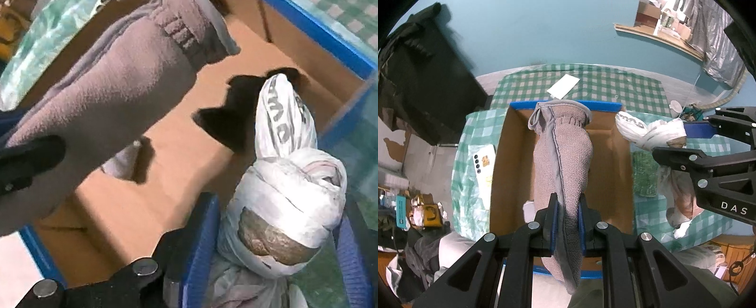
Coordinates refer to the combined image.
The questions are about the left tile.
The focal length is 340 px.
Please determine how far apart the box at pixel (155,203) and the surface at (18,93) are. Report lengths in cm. 28.3 centimeters
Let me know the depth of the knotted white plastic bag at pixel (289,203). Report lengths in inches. 4.1 inches
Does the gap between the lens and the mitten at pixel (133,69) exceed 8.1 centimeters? yes
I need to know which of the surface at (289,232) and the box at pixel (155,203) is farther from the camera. the box at pixel (155,203)
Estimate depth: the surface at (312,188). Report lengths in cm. 10.3 centimeters
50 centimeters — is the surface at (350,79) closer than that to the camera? yes
